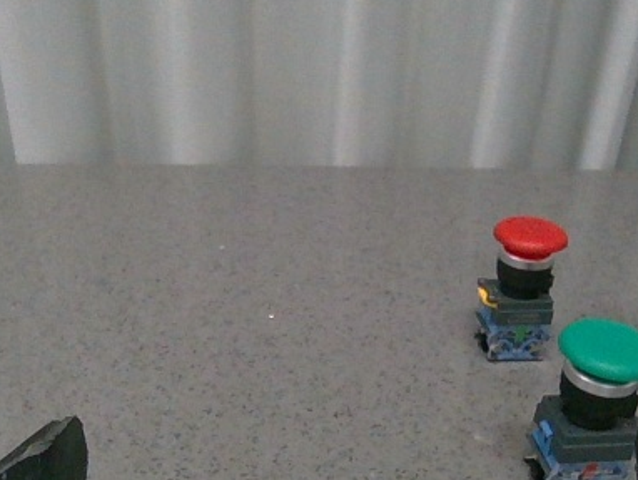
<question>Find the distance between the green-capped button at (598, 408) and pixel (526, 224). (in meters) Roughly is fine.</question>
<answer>Around 0.13 m, point to point.</answer>
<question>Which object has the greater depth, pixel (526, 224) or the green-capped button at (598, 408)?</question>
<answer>Farther: pixel (526, 224)</answer>
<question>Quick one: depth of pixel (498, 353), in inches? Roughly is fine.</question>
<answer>15 in, roughly.</answer>
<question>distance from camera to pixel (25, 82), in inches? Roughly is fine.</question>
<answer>25 in.</answer>
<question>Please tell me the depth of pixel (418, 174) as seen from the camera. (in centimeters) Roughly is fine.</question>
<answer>67 cm from the camera.</answer>
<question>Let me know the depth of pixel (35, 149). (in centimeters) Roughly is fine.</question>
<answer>65 cm.</answer>
